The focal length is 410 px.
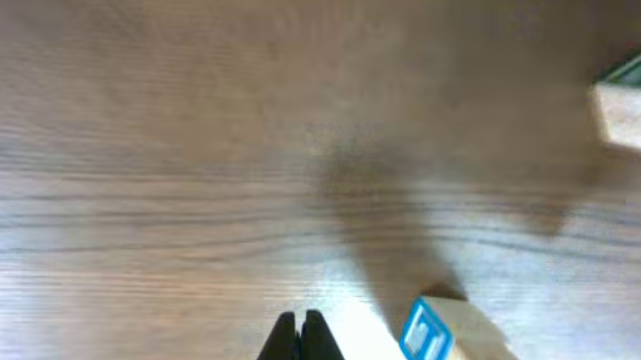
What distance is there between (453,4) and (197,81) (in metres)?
0.095

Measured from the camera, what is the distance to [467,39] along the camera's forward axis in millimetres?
155

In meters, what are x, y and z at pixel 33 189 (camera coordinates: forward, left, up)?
(0.135, 0.098, -0.003)

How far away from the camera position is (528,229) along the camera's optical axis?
0.632 ft

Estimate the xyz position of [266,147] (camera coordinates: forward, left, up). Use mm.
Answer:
(150, 20, 12)

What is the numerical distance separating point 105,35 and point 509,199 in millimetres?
171

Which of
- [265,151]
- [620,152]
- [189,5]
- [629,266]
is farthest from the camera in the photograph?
[629,266]

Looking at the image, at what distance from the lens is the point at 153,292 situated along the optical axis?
0.157 m

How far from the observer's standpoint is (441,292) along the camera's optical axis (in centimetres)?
19.3

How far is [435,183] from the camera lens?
0.565 feet

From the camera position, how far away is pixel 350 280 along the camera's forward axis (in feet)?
0.584

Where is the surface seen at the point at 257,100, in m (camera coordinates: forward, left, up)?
(0.143, 0.022, 0.028)

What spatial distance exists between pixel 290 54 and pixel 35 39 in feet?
0.259

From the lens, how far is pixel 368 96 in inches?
6.02

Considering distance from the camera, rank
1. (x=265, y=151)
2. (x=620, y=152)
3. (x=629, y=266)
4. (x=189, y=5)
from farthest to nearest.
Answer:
(x=629, y=266) > (x=620, y=152) > (x=265, y=151) > (x=189, y=5)

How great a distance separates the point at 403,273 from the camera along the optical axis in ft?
0.602

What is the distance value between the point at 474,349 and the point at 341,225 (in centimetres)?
7.0

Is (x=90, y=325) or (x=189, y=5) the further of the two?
(x=90, y=325)

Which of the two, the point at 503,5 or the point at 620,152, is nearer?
the point at 503,5

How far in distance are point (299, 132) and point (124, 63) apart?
2.47 inches

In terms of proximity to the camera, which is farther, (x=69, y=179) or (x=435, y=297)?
(x=435, y=297)

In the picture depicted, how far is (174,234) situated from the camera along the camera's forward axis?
0.499 ft

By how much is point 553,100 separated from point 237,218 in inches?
5.45
